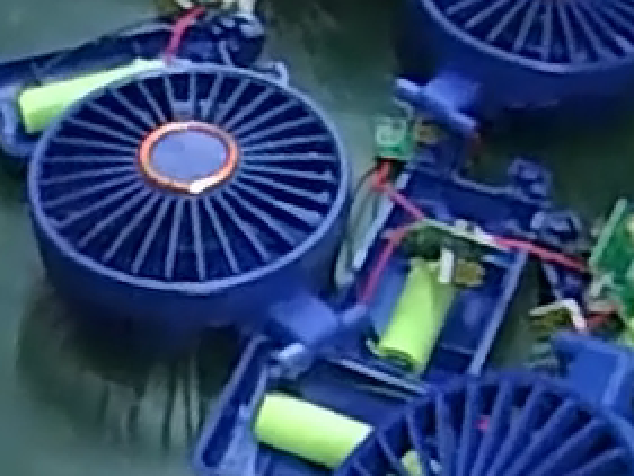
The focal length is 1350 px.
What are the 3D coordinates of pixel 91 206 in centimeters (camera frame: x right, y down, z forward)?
(-6.2, -0.9, 36.8)

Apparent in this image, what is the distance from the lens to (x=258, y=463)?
13.72 inches

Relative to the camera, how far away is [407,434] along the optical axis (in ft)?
1.03

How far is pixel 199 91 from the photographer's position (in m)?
0.40

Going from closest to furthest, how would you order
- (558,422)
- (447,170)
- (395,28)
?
(558,422)
(447,170)
(395,28)

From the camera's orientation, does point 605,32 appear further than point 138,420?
Yes

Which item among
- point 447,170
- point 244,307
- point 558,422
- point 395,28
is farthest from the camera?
point 395,28

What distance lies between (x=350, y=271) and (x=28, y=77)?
13.1cm

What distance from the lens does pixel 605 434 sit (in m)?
0.28

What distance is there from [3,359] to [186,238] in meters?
0.06

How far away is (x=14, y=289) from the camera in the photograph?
0.39m

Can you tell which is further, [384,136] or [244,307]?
[384,136]

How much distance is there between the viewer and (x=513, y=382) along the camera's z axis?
297mm

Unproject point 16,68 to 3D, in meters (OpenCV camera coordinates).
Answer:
(-0.097, -0.055, 0.435)

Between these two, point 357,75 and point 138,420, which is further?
point 357,75

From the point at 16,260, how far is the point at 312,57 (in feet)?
0.45

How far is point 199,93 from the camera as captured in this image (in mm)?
400

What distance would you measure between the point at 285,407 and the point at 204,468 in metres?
0.03

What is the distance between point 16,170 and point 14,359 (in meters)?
0.07

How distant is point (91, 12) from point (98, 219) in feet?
0.44

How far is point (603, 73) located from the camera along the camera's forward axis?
0.41 metres

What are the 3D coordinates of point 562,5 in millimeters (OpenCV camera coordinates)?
(76, -72, 419)

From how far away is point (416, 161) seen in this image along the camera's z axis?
42.2 cm
